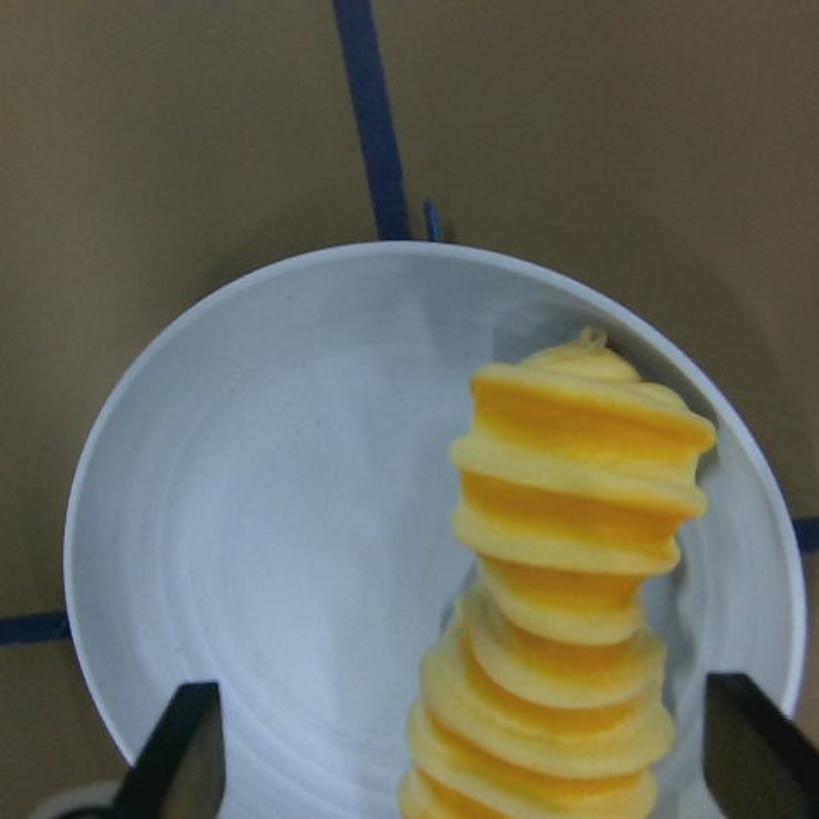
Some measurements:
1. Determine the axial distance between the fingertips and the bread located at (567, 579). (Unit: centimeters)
2.2 cm
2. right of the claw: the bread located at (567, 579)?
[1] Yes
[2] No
1
